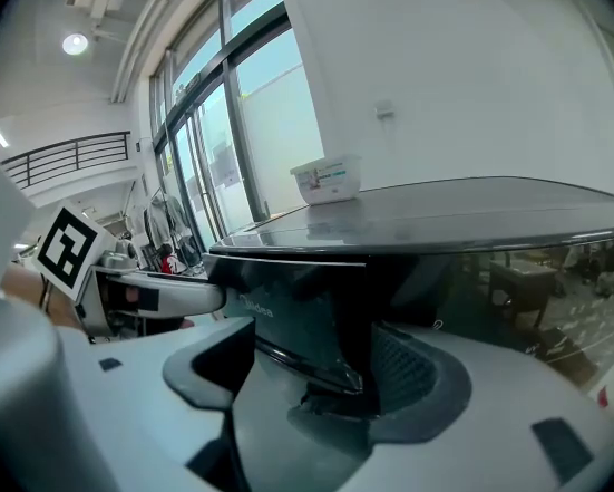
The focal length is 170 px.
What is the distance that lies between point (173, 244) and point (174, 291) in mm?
2987

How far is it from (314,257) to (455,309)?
82 millimetres

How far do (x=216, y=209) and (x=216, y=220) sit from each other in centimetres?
15.6

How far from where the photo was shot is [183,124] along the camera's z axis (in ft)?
5.970

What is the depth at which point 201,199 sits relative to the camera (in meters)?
2.130

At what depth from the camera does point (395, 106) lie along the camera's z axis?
615 mm

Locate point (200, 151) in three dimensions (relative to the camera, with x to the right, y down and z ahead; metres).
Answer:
(-1.412, -1.221, 1.806)

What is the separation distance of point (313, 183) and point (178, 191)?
3090mm

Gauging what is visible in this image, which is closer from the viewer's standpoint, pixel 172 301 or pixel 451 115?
pixel 172 301

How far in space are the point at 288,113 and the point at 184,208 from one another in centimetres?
231.8

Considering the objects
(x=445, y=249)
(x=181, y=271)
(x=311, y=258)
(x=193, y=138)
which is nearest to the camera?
(x=445, y=249)

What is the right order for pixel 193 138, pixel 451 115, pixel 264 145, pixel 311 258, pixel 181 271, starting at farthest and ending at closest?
pixel 181 271 → pixel 193 138 → pixel 264 145 → pixel 451 115 → pixel 311 258

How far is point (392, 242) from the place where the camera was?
0.080 m

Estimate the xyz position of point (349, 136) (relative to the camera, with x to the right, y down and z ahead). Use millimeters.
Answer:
(224, -586, 783)

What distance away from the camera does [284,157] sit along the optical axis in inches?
49.78

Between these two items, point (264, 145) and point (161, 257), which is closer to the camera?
point (264, 145)

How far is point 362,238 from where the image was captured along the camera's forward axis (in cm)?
9.7

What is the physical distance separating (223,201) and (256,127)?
1008 millimetres

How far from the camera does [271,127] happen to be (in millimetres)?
1225

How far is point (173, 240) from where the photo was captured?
2291 millimetres

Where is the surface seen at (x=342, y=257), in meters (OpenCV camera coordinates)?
(0.020, 0.006, 0.092)

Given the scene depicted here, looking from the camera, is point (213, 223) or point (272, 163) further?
point (213, 223)

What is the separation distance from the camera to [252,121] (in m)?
1.294
